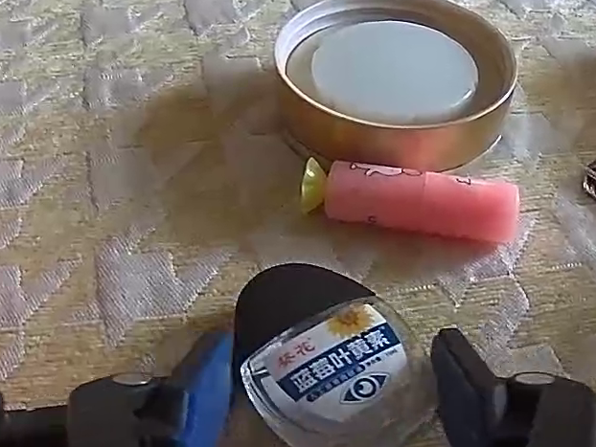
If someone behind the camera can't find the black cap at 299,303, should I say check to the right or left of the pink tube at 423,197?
left
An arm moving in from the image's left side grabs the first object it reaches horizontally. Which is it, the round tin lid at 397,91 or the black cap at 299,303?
the black cap
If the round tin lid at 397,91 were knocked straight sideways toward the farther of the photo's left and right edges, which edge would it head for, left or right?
left
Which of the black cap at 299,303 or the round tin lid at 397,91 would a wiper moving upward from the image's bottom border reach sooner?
the black cap
